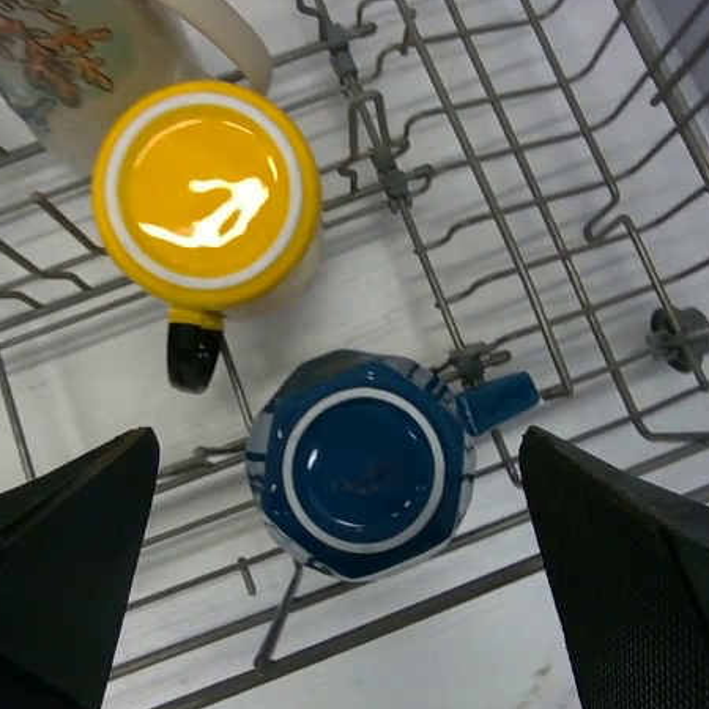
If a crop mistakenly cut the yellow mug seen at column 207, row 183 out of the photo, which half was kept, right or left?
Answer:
right
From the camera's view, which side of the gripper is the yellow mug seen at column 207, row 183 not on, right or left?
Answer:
right
